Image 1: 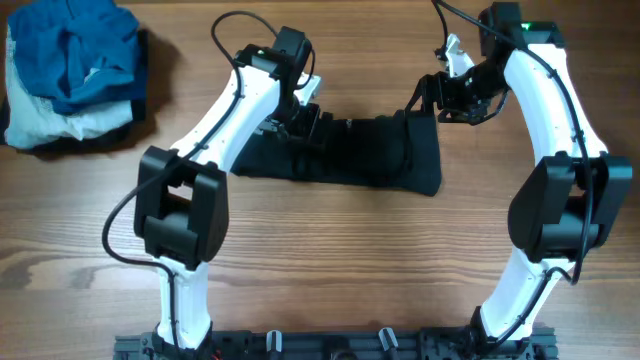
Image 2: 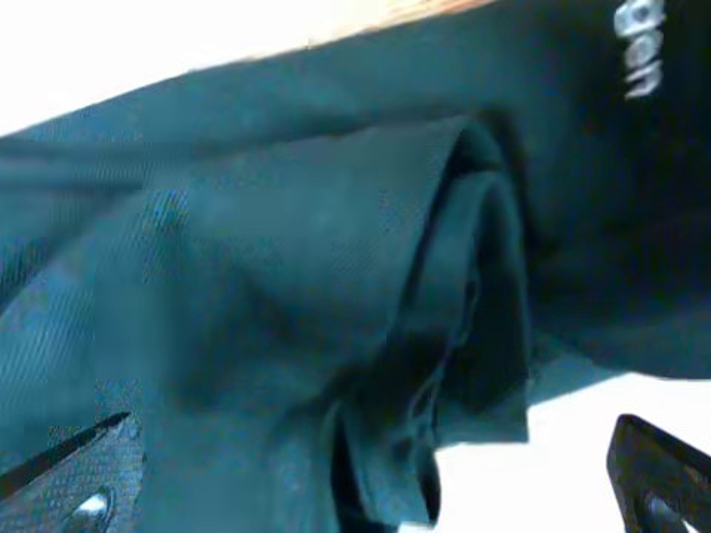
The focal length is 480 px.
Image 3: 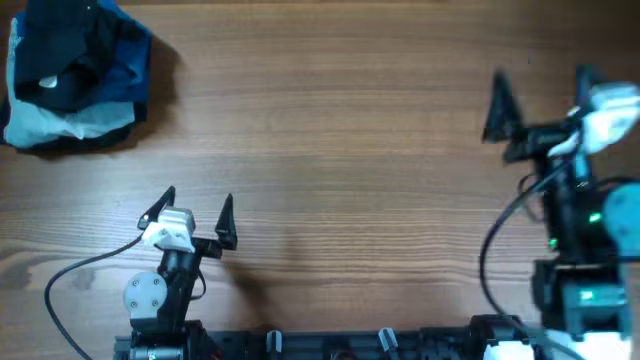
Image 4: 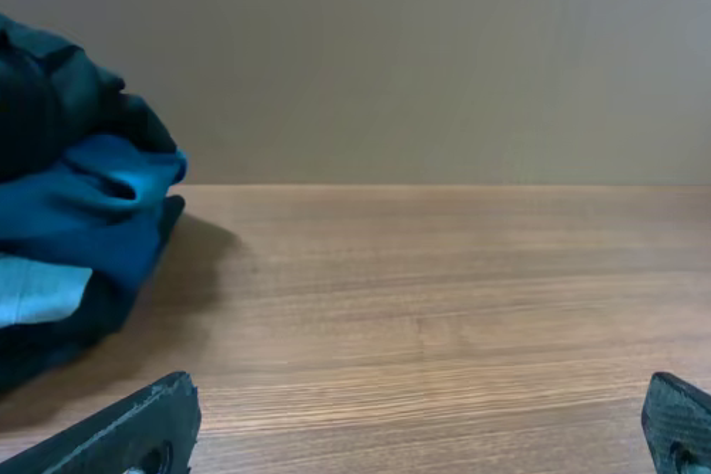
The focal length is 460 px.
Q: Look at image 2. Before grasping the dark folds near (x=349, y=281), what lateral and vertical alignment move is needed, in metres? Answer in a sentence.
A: To aim the arm at the dark folds near (x=349, y=281), jog it 0.007 m left and 0.016 m up.
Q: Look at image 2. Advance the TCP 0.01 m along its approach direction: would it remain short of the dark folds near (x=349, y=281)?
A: Yep.
